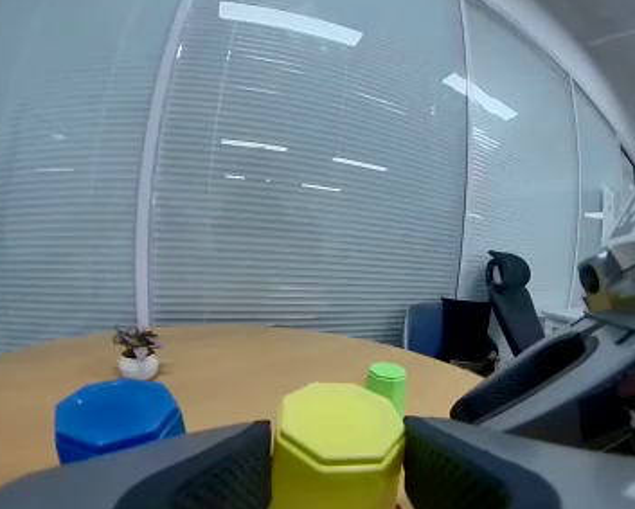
The scene depth at the yellow cup near <333, 500> is 6.6 centimeters.
When point <497, 227> and point <360, 204> are compared by camera distance, the farther is point <497, 227>.
Between point <321, 425> and point <306, 313>, the lens is nearest to point <321, 425>.
The picture puts point <553, 137> at a depth of 122.7 centimeters.
Looking through the camera, point <227, 272> is about 76.3 centimeters away.
Point <207, 274> has a depth from the camera of 74.7 centimeters.
